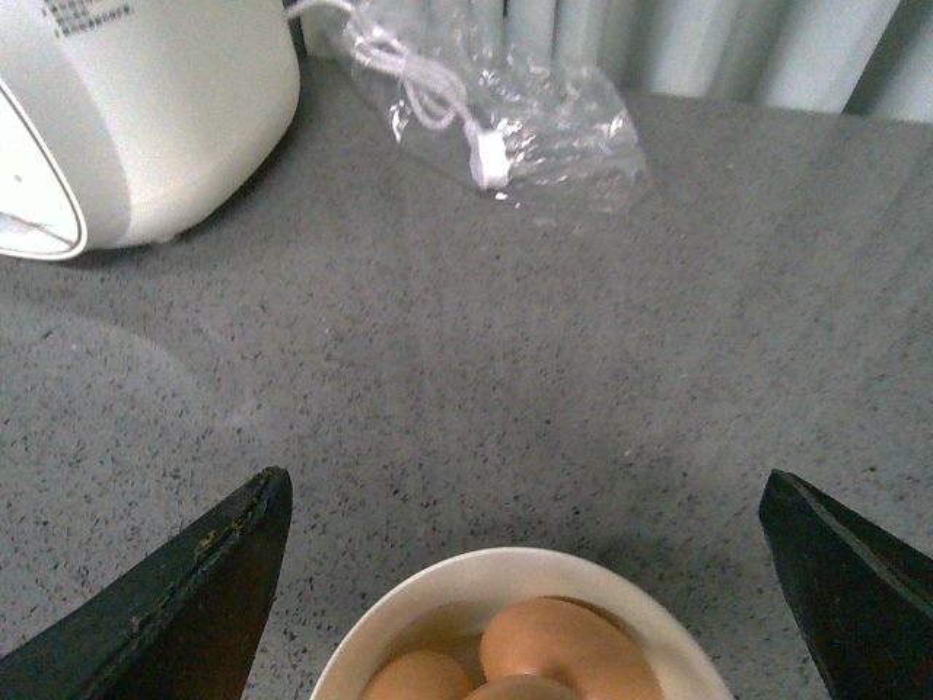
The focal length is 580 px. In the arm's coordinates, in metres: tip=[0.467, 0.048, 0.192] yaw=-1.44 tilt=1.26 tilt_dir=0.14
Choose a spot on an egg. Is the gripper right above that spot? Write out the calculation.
Egg: pixel (548, 638)
Spot straight below the gripper: (502, 643)
Error right in the image ≈ 0.013 m
Error up in the image ≈ 0.000 m
Image right, in the arm's axes = (cos(yaw), sin(yaw)) = (cos(-1.44), sin(-1.44)) = (0.130, -0.991)
Image up, in the arm's axes = (-sin(yaw), cos(yaw)) = (0.991, 0.130)
Move = error right × image right + error up × image up = 0.013 × (0.130, -0.991) + 0.000 × (0.991, 0.130) = (0.002, -0.013) m
New position = tip + move = (0.467, 0.048) + (0.002, -0.013) = (0.469, 0.035) m
Distance to move = √(0.002² + (-0.013)²) = 0.013 m
Lined up (within 0.02 m)? 0.013 < 0.02, so yes
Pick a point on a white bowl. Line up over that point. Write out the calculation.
White bowl: pixel (442, 608)
Spot straight below the gripper: (502, 643)
Error right in the image ≈ -0.018 m
Error up in the image ≈ 0.010 m
Image right, in the arm's axes = (cos(yaw), sin(yaw)) = (cos(-1.44), sin(-1.44)) = (0.130, -0.991)
Image up, in the arm's axes = (-sin(yaw), cos(yaw)) = (0.991, 0.130)
Move = error right × image right + error up × image up = -0.018 × (0.130, -0.991) + 0.010 × (0.991, 0.130) = (0.008, 0.019) m
New position = tip + move = (0.467, 0.048) + (0.008, 0.019) = (0.475, 0.067) m
Distance to move = √(0.008² + 0.019²) = 0.021 m
Lined up before the move (within 0.02 m)? 0.021 ≥ 0.02, so no
